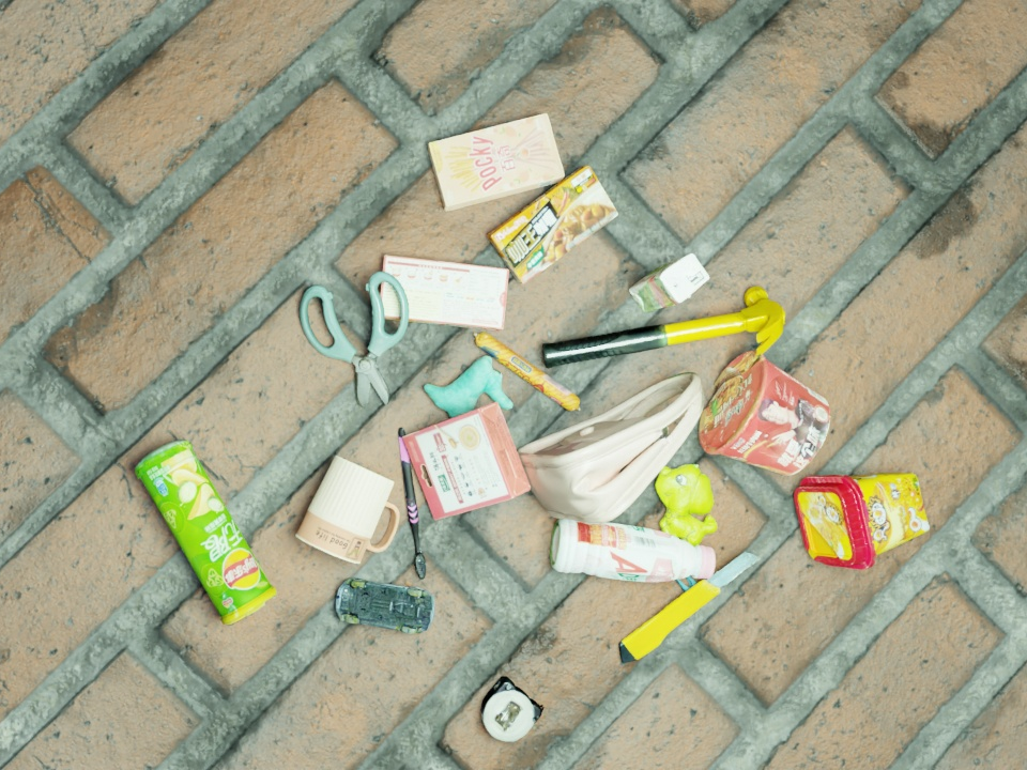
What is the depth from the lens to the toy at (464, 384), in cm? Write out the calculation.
Opposite edges: (436, 406), (502, 374)
True size parallel to the image plane: about 9.0 cm
Apparent size = sqrt((502 - 436)^2 + (406 - 374)^2) = 73 px
Focal length: about 980 px
Depth = focal length * true size / apparent size = 980 * 9.0 / 73 = 120.8 cm
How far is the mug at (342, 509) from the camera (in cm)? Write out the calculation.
Opposite edges: (375, 472), (335, 558)
True size parallel to the image plane: about 11.3 cm
Apparent size = sqrt((375 - 335)^2 + (558 - 472)^2) = 95 px
Depth = focal length * true size / apparent size = 980 * 11.3 / 95 = 116.6 cm
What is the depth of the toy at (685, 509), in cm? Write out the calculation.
Opposite edges: (690, 463), (690, 543)
True size parallel to the image plane: about 10.1 cm
Apparent size = 543 - 463 = 80 px
Depth = focal length * true size / apparent size = 980 * 10.1 / 80 = 123.7 cm
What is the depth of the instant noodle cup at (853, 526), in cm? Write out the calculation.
Opposite edges: (797, 519), (928, 519)
True size parallel to the image plane: about 16.3 cm
Apparent size = 928 - 797 = 131 px
Depth = focal length * true size / apparent size = 980 * 16.3 / 131 = 121.9 cm
